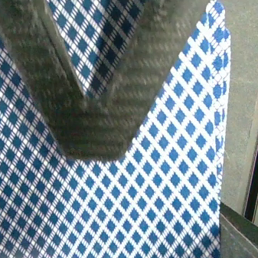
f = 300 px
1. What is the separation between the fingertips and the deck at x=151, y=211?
About 0.029 meters.
